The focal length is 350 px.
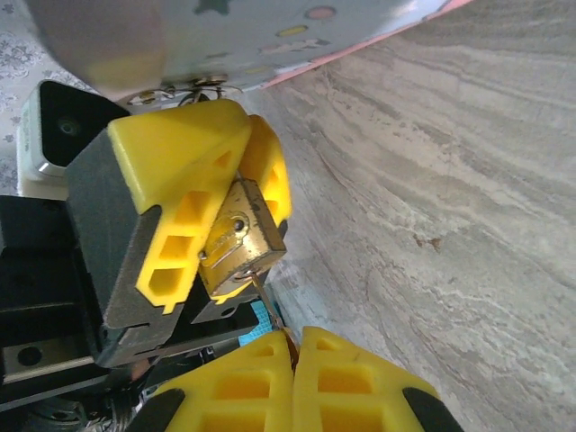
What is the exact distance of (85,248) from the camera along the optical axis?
0.106m

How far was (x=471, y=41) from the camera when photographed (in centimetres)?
7.6

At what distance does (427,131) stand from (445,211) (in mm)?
23

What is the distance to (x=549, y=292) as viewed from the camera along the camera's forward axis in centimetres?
7.5

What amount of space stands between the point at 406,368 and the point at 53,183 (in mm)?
170

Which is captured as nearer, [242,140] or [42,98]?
[242,140]

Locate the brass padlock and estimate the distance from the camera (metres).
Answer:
(238, 244), 0.103 metres

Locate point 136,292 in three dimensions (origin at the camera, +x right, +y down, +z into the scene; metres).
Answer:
(-0.043, 0.021, 0.098)

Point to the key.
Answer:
(268, 305)

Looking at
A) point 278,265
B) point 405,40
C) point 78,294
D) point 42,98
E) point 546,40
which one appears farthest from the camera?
point 278,265

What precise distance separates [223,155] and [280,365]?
0.057 metres

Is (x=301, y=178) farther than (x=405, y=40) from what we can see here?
Yes

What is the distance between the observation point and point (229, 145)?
0.321 feet

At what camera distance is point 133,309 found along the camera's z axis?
0.329ft

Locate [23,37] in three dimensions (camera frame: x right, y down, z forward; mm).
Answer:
(-397, -268, 521)

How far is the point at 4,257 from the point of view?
0.111 m

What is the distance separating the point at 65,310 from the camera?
0.382 feet

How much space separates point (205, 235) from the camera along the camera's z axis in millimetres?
105

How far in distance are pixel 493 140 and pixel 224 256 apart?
7.6cm
